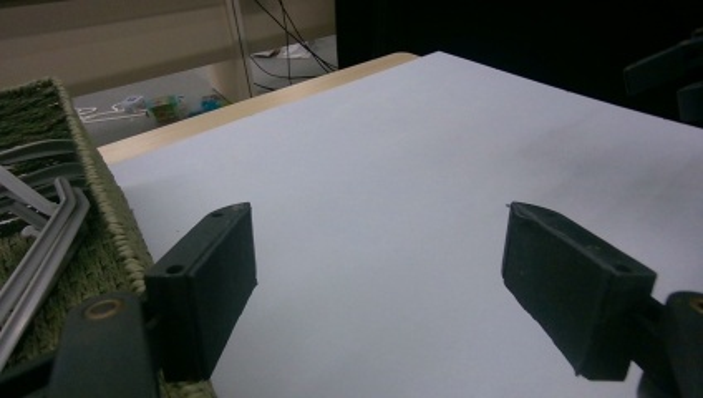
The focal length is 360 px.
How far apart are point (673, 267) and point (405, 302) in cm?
22.7

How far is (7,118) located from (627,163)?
61.3 centimetres

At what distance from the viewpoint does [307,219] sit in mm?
337

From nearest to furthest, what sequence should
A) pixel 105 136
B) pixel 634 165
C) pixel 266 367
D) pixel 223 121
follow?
pixel 266 367, pixel 634 165, pixel 223 121, pixel 105 136

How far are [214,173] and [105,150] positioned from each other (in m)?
0.178

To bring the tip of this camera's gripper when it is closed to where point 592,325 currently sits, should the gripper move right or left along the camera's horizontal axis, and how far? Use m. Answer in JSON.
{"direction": "right", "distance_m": 0.038}

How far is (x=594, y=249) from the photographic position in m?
0.074

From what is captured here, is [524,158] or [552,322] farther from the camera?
[524,158]

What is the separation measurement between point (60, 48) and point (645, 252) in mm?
1691

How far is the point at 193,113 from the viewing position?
1.852 m

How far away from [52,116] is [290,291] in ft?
0.864

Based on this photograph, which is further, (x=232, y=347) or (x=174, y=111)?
(x=174, y=111)

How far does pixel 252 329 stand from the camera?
0.251 m

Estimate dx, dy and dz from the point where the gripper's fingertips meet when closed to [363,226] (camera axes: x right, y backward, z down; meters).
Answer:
(0.002, -0.217, 0.018)

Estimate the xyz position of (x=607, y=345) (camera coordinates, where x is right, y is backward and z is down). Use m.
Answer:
(0.051, -0.071, 0.029)

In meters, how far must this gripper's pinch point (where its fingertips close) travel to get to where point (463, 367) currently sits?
0.166

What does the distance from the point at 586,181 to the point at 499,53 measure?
869 mm

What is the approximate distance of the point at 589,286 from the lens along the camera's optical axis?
7.1 cm

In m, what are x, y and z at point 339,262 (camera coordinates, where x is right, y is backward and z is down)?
(-0.010, -0.297, 0.053)

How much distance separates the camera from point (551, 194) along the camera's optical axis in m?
0.365

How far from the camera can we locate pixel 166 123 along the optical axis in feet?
6.056

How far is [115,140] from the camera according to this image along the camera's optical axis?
1732 millimetres

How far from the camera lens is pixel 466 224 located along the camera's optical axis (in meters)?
0.332

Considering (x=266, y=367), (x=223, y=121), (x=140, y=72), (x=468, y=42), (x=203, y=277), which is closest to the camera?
(x=203, y=277)

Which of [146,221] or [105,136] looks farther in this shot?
[105,136]

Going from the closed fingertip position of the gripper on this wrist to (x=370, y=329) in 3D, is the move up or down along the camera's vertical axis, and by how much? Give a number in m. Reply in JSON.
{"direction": "down", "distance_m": 0.084}

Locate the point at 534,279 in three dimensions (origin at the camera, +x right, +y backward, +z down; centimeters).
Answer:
(4.5, -8.8, 2.0)
